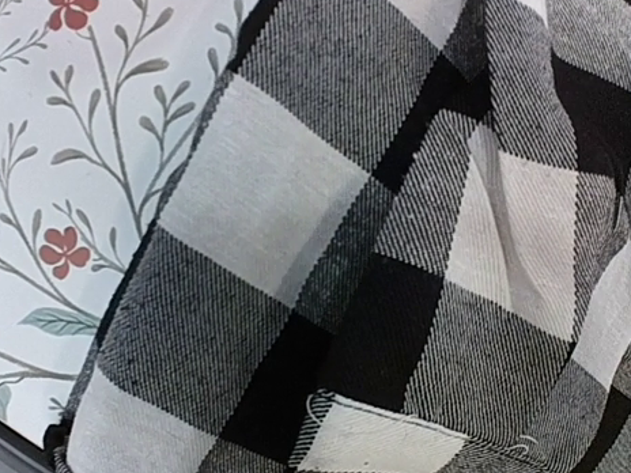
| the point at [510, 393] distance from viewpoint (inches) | 3.9 |
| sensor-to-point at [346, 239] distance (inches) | 4.3 |
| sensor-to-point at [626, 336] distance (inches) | 4.6 |
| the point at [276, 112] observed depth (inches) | 3.9 |
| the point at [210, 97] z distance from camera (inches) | 4.6 |
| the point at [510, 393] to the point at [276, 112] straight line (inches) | 3.3 |
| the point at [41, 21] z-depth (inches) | 4.6 |
